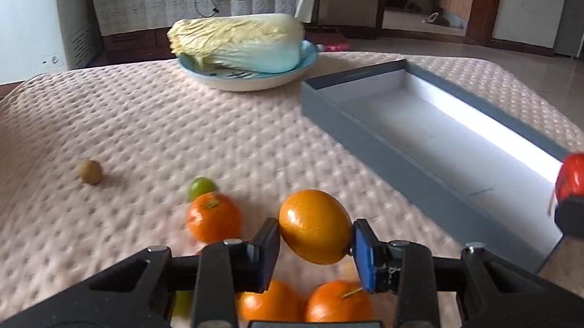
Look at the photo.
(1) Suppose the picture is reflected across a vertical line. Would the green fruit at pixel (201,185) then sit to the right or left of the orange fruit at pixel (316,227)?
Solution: right
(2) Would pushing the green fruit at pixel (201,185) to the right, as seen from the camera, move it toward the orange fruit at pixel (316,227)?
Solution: yes
